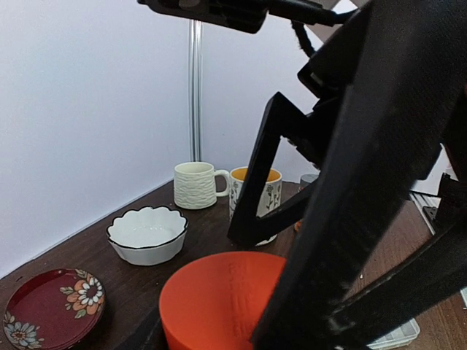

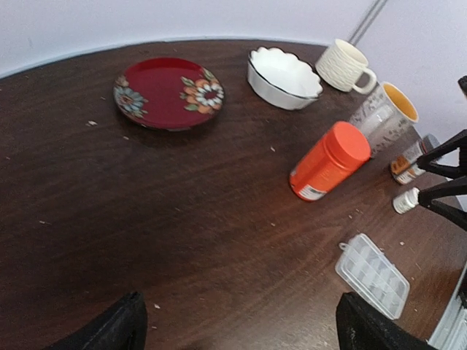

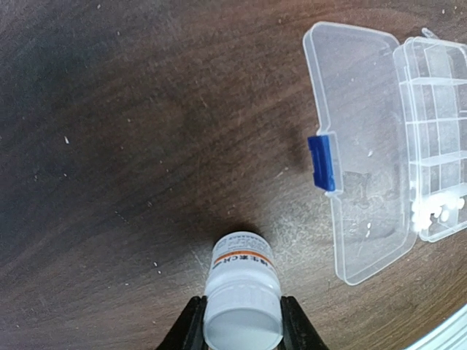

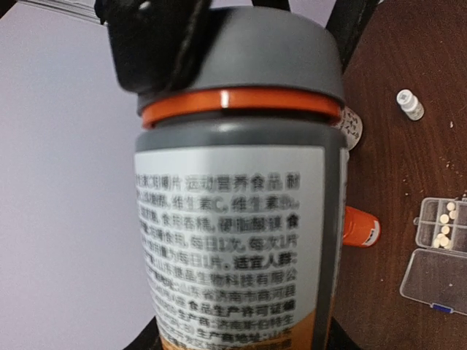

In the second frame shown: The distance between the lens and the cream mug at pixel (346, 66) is forty-five centimetres.
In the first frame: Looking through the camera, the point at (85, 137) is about forty-five centimetres away.
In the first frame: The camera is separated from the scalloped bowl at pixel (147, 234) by forty-two centimetres.
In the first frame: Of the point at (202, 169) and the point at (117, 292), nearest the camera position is the point at (117, 292).
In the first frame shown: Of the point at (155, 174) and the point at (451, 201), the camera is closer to the point at (451, 201).
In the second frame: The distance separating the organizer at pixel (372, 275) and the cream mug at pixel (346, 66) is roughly forty-one centimetres.
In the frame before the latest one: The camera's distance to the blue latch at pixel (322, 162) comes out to ten centimetres.
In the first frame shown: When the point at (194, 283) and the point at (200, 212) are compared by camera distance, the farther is the point at (200, 212).
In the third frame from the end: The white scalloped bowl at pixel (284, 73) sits forty-three centimetres from the camera.
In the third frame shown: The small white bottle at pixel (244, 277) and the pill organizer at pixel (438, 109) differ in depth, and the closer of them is the small white bottle.
